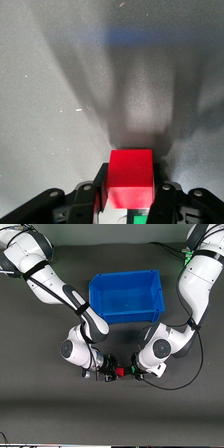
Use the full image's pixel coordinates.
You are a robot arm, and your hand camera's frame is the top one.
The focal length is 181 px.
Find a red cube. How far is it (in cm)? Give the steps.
Location: (130, 178)
Endpoints: (130, 149), (130, 209)
Apparent span = 209 - 149 = 60 px
True span ≈ 4.7 cm
Depth = focal length * true span / apparent span = 181 * 4.7 / 60 = 14.2 cm
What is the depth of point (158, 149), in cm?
16.0
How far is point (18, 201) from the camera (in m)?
0.280
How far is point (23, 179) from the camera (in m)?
0.226
